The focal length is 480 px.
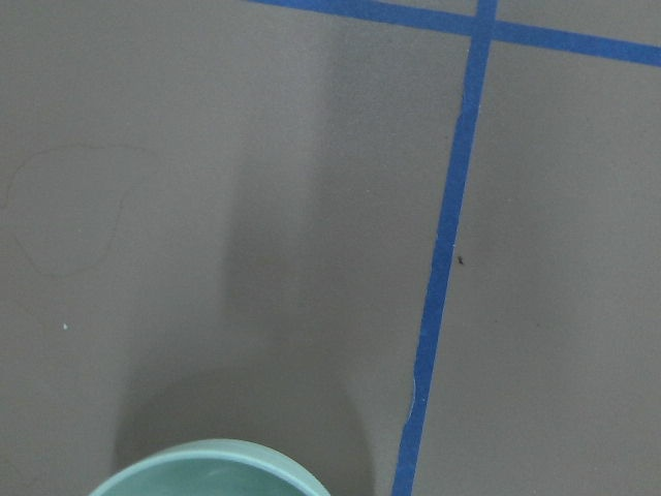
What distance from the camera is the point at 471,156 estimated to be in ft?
0.801

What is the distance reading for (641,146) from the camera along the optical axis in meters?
0.242

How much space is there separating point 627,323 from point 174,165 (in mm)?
247

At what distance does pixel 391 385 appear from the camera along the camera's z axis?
245 mm

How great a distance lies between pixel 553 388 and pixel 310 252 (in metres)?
0.143

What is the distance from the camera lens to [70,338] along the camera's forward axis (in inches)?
9.80

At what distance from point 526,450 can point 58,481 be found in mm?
245

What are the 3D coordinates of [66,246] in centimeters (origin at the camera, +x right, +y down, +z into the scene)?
(-13.8, 0.0, 24.9)

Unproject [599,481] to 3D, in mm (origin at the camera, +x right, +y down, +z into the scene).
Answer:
(138, 121, 244)

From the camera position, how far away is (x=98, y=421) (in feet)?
0.817

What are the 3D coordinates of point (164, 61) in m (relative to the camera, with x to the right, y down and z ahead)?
(-0.086, -0.096, 0.248)

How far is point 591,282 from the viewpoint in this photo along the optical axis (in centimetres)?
24.3

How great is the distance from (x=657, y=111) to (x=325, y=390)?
0.728 ft

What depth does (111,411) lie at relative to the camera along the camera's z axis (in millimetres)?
249

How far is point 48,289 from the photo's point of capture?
0.818 ft

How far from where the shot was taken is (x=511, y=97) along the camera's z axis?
243 millimetres

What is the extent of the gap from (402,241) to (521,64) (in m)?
0.109

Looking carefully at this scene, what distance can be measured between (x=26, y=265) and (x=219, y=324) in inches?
4.20
